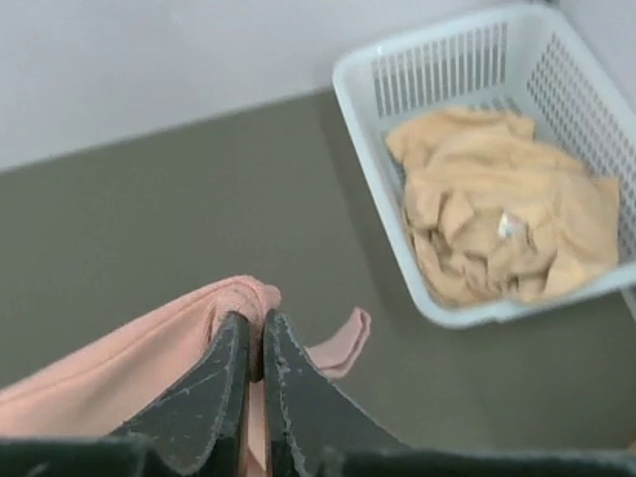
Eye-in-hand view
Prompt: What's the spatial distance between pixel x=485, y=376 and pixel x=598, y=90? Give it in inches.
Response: About 12.5 inches

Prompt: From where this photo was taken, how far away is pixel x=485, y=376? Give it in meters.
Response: About 0.610 meters

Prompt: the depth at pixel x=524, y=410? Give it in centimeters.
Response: About 59.0 centimeters

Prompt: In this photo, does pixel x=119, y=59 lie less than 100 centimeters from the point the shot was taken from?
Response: Yes

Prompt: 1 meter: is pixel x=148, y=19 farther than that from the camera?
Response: No

